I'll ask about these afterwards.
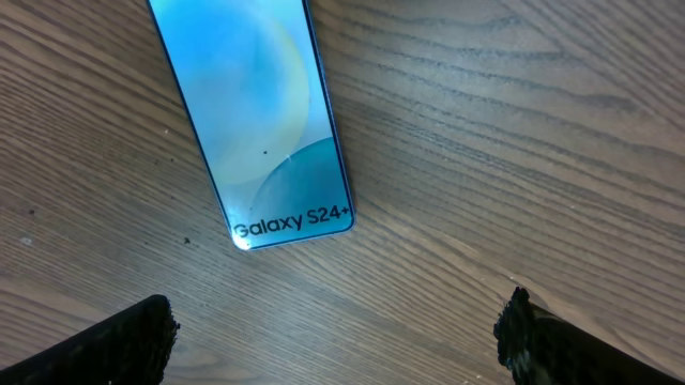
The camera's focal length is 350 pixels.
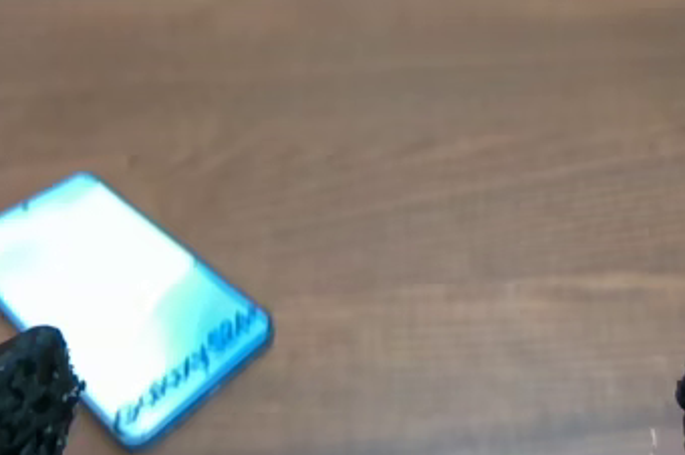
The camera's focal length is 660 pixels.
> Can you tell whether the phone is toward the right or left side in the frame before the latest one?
left
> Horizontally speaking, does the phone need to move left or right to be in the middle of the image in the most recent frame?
right
